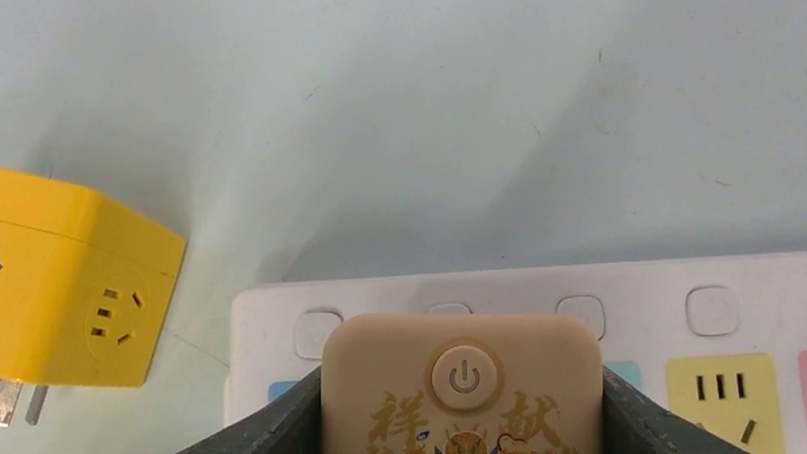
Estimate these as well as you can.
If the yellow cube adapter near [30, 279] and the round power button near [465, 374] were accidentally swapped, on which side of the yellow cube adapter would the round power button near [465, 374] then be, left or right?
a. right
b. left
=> b. left
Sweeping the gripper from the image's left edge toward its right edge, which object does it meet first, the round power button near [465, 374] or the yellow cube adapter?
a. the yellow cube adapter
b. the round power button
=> a. the yellow cube adapter
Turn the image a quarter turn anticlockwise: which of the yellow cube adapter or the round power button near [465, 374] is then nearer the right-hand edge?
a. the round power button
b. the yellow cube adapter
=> a. the round power button
